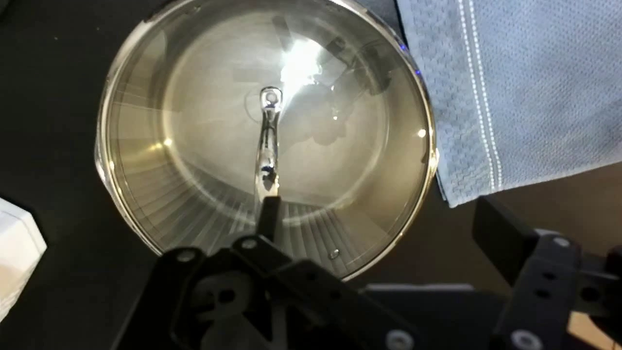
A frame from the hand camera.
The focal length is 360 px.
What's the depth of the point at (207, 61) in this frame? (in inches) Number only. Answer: 13.8
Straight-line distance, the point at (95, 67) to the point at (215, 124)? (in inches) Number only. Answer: 5.0
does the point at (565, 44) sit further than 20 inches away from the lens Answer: No
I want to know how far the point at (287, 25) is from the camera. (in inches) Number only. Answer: 13.4
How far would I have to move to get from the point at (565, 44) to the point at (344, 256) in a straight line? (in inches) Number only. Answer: 12.0
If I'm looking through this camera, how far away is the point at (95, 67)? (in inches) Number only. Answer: 13.9
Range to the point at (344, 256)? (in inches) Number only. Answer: 13.2
